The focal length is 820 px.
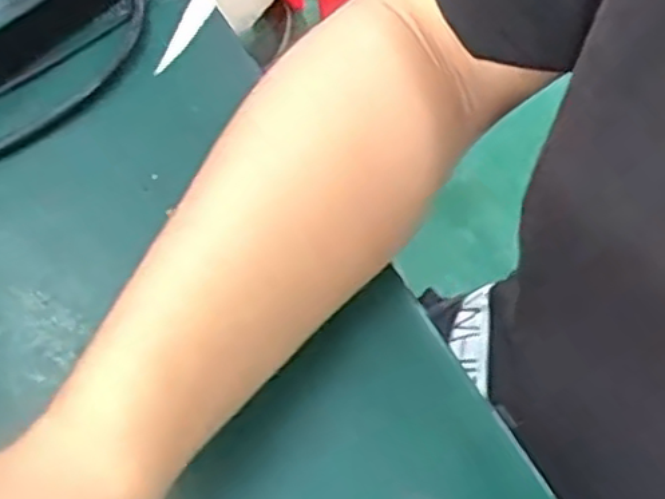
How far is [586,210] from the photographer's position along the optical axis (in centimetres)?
30.6

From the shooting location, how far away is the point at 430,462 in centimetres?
31.1

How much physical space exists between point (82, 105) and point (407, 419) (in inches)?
8.41

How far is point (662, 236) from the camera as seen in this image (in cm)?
28.5

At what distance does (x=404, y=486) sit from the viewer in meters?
0.306

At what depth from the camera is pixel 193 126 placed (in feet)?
1.292

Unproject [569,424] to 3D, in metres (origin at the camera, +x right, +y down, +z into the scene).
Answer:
(0.095, 0.070, 0.346)

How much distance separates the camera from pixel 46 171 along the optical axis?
0.367 meters

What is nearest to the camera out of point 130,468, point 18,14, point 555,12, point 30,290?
point 130,468

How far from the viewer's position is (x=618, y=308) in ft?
1.024

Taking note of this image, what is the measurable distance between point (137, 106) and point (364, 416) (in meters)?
0.188

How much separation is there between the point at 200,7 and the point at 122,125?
0.281 ft

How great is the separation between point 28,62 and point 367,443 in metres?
0.249

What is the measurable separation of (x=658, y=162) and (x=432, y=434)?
0.126 meters

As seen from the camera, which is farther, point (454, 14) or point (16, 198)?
point (16, 198)

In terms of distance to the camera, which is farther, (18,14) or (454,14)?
(18,14)

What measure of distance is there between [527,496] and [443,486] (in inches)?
1.19

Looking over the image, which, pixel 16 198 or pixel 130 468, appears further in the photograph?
pixel 16 198

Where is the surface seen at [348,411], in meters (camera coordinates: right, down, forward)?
(0.006, 0.060, 0.312)

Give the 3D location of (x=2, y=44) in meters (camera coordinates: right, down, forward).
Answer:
(-0.161, -0.100, 0.383)

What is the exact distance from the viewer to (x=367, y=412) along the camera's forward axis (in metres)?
0.313

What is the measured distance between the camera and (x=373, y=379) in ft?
1.041

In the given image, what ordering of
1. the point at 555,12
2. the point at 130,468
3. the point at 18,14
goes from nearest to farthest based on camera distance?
the point at 130,468 < the point at 555,12 < the point at 18,14
